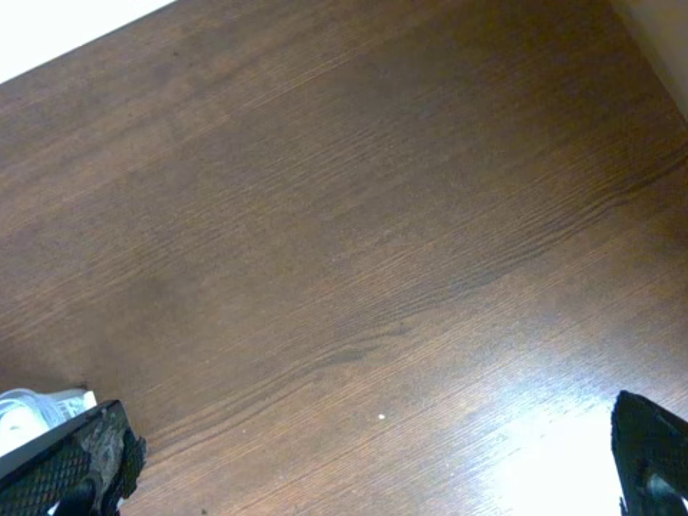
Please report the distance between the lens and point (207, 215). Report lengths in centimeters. 46.9
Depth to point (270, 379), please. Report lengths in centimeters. 44.8
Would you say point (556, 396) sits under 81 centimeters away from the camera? Yes.
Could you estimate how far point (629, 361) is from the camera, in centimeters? 45.4
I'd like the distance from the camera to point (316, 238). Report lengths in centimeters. 46.7
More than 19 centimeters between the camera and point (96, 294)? Yes.
